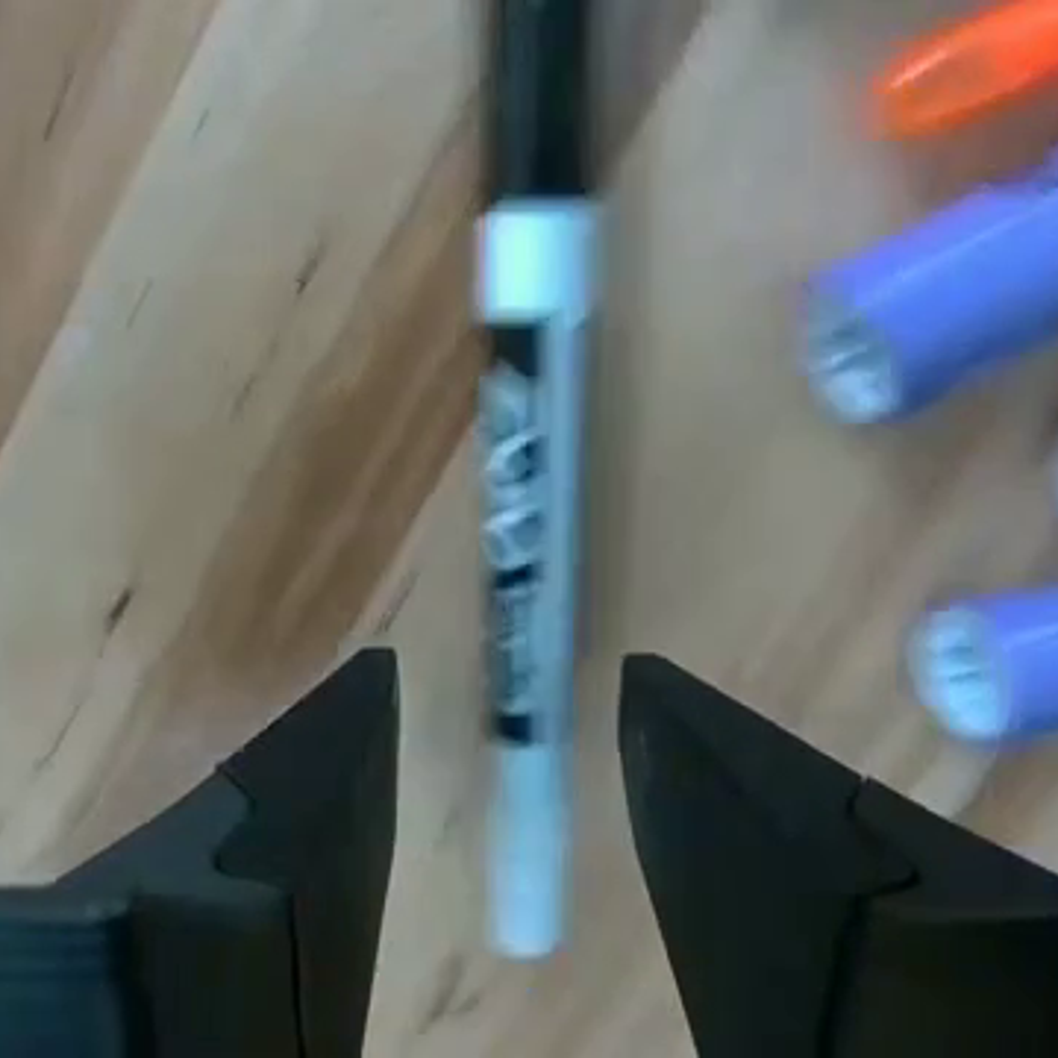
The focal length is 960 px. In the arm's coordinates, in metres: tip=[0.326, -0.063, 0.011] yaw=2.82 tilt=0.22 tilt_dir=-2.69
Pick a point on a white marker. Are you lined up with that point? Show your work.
White marker: at (518, 636)
Spot straight below the gripper: (524, 699)
Offset right in the image ~ -0.001 m
Offset up in the image ~ 0.008 m
Image right, in the arm's axes = (cos(yaw), sin(yaw)) = (cos(2.82), sin(2.82)) = (-0.949, 0.316)
Image up, in the arm's axes = (-sin(yaw), cos(yaw)) = (-0.316, -0.949)
Move = offset right * image right + offset up * image up = -0.001 * (-0.949, 0.316) + 0.008 * (-0.316, -0.949) = (-0.002, -0.008) m
Target = tip + move = (0.326, -0.063) + (-0.002, -0.008) = (0.324, -0.071) m
Length of the move = sqrt((-0.002)**2 + (-0.008)**2) = 0.008 m
Lined up (within 0.02 m)? 0.008 < 0.02, so yes
